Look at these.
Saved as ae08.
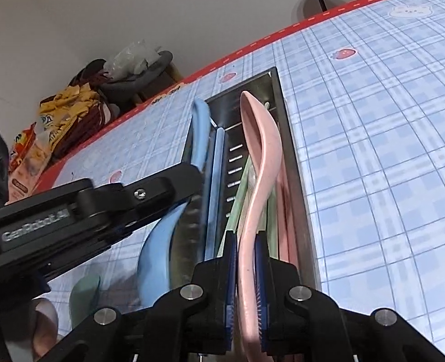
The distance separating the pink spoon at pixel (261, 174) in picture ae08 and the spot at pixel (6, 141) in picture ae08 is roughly 1.054 meters.
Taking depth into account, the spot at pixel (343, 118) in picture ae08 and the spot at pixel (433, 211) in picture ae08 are 0.117 meters apart.
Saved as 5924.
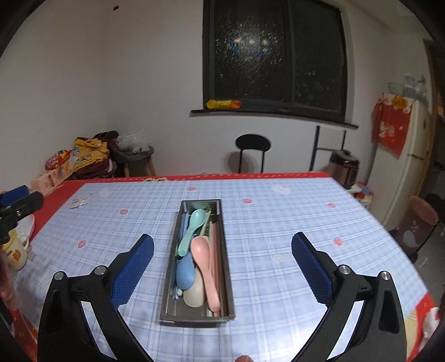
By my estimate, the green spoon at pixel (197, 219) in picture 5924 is 0.387 meters from the camera.
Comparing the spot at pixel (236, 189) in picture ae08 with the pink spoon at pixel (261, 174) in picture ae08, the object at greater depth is the spot at pixel (236, 189) in picture ae08.
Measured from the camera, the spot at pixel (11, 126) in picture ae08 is 0.816 meters away.
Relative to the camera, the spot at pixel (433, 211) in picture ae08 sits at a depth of 0.128 meters.
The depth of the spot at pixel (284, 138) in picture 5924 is 1.306 meters.
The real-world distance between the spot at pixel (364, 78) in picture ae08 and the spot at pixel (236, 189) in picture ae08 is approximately 0.164 meters.
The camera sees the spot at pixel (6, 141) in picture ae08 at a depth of 0.786 meters.
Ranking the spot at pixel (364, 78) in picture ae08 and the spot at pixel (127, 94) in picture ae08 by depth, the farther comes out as the spot at pixel (127, 94) in picture ae08.
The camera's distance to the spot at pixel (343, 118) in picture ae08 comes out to 0.218 meters.
